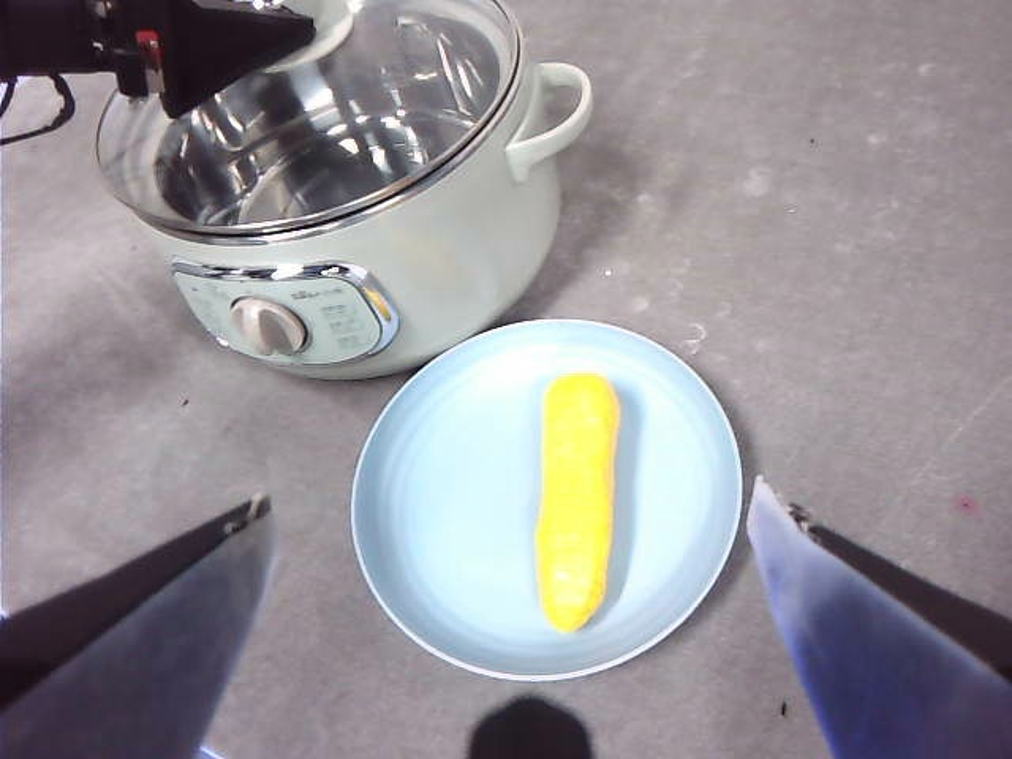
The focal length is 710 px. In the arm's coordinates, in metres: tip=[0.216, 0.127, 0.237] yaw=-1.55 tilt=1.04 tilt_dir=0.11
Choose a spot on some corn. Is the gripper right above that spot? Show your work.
Corn: at (577, 495)
Spot straight below the gripper: (593, 756)
Offset right in the picture ≈ 0.001 m
Offset up in the picture ≈ 0.103 m
Picture right, in the arm's axes = (cos(yaw), sin(yaw)) = (cos(-1.55), sin(-1.55)) = (0.021, -1.000)
Picture up, in the arm's axes = (-sin(yaw), cos(yaw)) = (1.000, 0.021)
Move = offset right · picture right + offset up · picture up = 0.001 · (0.021, -1.000) + 0.103 · (1.000, 0.021) = (0.103, 0.001) m
Target = tip + move = (0.216, 0.127) + (0.103, 0.001) = (0.319, 0.128) m
Length of the move = √(0.103² + 0.001²) = 0.103 m
Lined up (within 0.02 m)? 0.103 ≥ 0.02, so no
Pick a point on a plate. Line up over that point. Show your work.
Plate: at (415, 524)
Spot straight below the gripper: (593, 756)
Offset right in the picture ≈ -0.087 m
Offset up in the picture ≈ 0.110 m
Picture right, in the arm's axes = (cos(yaw), sin(yaw)) = (cos(-1.55), sin(-1.55)) = (0.021, -1.000)
Picture up, in the arm's axes = (-sin(yaw), cos(yaw)) = (1.000, 0.021)
Move = offset right · picture right + offset up · picture up = -0.087 · (0.021, -1.000) + 0.110 · (1.000, 0.021) = (0.108, 0.089) m
Target = tip + move = (0.216, 0.127) + (0.108, 0.089) = (0.324, 0.216) m
Length of the move = √(0.108² + 0.089²) = 0.140 m
Lined up to begin with (within 0.02 m)? 0.140 ≥ 0.02, so no
